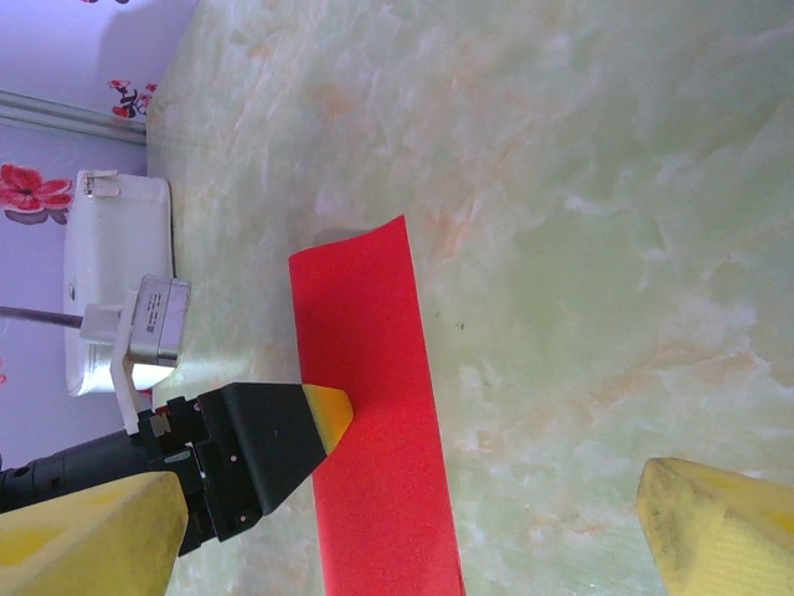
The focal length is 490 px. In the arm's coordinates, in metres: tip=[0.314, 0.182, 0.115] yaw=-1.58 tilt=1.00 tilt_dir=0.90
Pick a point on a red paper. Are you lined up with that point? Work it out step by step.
Red paper: at (381, 493)
Going straight down, the gripper lands at: (653, 426)
Error right in the image ≈ -0.149 m
Error up in the image ≈ -0.051 m
Image right, in the arm's axes = (cos(yaw), sin(yaw)) = (cos(-1.58), sin(-1.58)) = (-0.009, -1.000)
Image up, in the arm's axes = (-sin(yaw), cos(yaw)) = (1.000, -0.009)
Move = error right * image right + error up * image up = -0.149 * (-0.009, -1.000) + (-0.051) * (1.000, -0.009) = (-0.050, 0.149) m
Target = tip + move = (0.314, 0.182) + (-0.050, 0.149) = (0.264, 0.331) m
Length of the move = sqrt((-0.050)^2 + 0.149^2) = 0.157 m
Lined up (within 0.02 m)? 0.157 >= 0.02, so no
